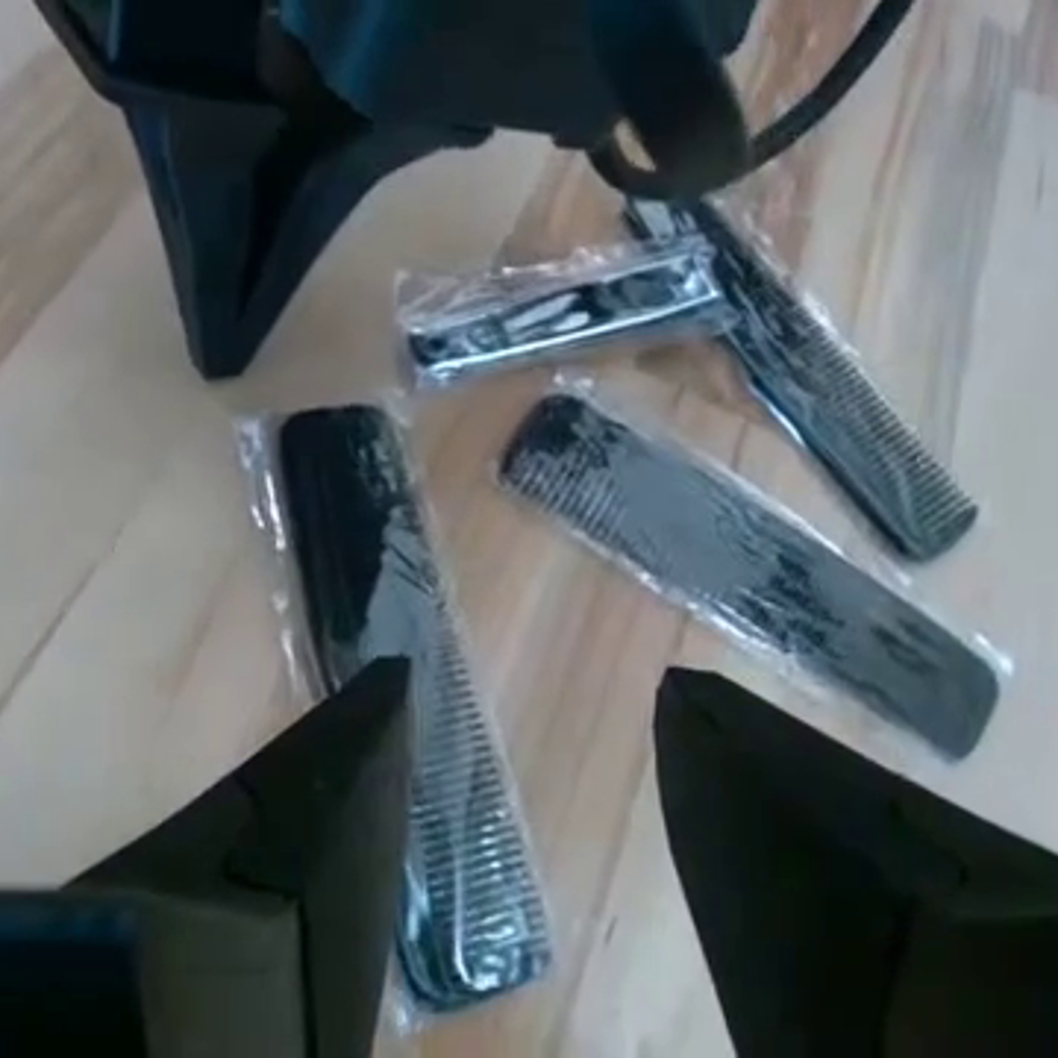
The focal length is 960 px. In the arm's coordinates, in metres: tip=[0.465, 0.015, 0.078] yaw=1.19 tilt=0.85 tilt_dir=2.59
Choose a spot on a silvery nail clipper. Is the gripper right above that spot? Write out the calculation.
Silvery nail clipper: at (562, 310)
Where the gripper would land: (410, 829)
Offset right in the image ≈ 0.035 m
Offset up in the image ≈ 0.129 m
Image right, in the arm's axes = (cos(yaw), sin(yaw)) = (cos(1.19), sin(1.19)) = (0.372, 0.928)
Image up, in the arm's axes = (-sin(yaw), cos(yaw)) = (-0.928, 0.372)
Move = offset right · image right + offset up · image up = 0.035 · (0.372, 0.928) + 0.129 · (-0.928, 0.372) = (-0.107, 0.080) m
Target = tip + move = (0.465, 0.015) + (-0.107, 0.080) = (0.358, 0.095) m
Distance to move = √((-0.107)² + 0.080²) = 0.134 m
Lined up (within 0.02 m)? 0.134 ≥ 0.02, so no
